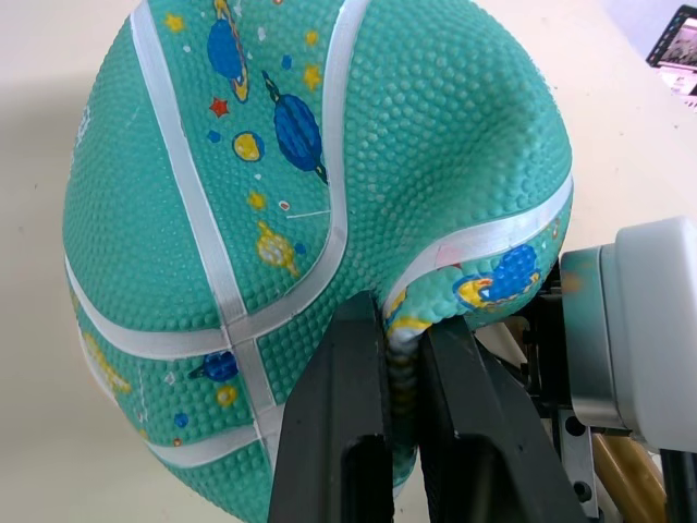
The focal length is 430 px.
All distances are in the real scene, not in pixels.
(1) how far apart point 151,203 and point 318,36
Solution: Around 0.055 meters.
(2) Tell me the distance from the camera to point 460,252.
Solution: Around 0.074 meters.
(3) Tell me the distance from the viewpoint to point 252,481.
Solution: Around 0.096 meters.
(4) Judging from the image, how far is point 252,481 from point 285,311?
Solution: Around 0.039 meters.
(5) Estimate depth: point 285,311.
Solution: Around 0.099 meters.
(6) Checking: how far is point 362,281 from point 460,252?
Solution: Around 0.028 meters.
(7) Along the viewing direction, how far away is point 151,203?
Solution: Around 0.104 meters.
